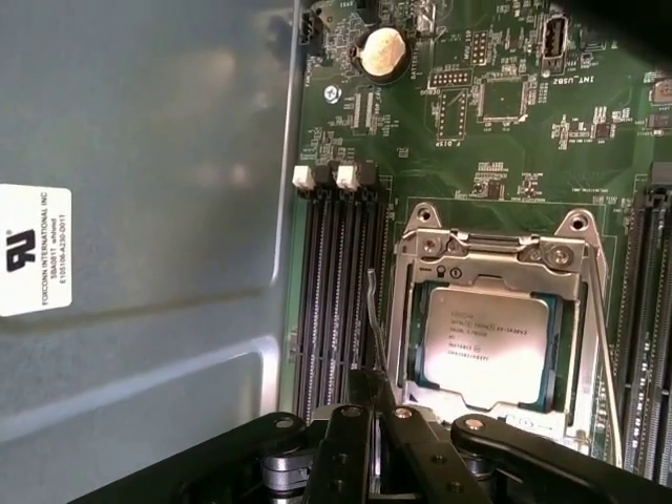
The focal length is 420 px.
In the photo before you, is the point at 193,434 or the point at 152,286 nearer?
the point at 152,286

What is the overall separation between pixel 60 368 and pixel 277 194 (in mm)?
109

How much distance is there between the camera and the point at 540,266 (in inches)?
5.71

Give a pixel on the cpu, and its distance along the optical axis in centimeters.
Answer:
(486,344), 15.2 centimeters

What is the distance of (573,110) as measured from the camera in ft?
0.479

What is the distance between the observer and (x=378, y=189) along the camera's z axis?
165 mm

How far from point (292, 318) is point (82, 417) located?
9.6 centimetres

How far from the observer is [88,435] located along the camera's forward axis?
11.8cm

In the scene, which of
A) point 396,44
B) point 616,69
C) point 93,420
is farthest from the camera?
point 396,44

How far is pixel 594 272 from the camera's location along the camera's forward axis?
14.1 centimetres

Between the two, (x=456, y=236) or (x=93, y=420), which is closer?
(x=93, y=420)

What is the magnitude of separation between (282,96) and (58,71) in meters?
0.100

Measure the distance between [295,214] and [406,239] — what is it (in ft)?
0.175

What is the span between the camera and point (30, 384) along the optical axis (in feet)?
0.326

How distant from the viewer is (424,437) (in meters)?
0.099

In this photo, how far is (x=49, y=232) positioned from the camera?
0.328 ft

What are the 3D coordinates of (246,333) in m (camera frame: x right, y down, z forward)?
(-0.039, 0.033, 0.177)

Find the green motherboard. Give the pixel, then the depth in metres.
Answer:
(504,137), 0.156 metres

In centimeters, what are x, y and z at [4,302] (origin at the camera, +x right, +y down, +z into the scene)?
(-7.5, 1.0, 9.3)
